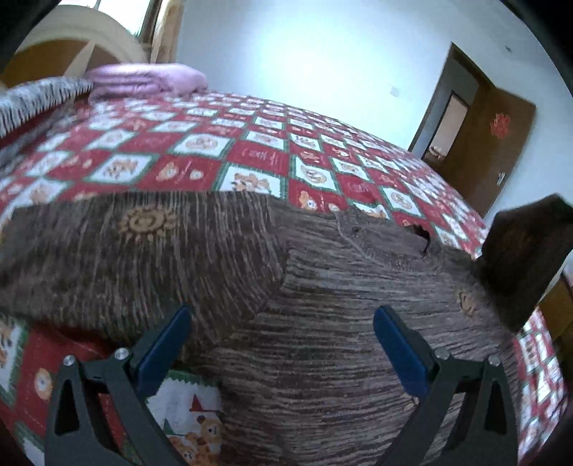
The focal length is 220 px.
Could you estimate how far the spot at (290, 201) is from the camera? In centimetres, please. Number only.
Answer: 27.4
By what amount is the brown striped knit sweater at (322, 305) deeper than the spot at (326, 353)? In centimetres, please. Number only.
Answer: 2.9
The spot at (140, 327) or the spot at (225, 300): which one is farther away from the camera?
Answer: spot at (225, 300)
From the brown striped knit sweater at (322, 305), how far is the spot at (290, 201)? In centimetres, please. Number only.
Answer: 15.3
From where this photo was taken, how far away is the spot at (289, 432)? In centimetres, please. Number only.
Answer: 8.7
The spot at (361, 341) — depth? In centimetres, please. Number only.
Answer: 14.6
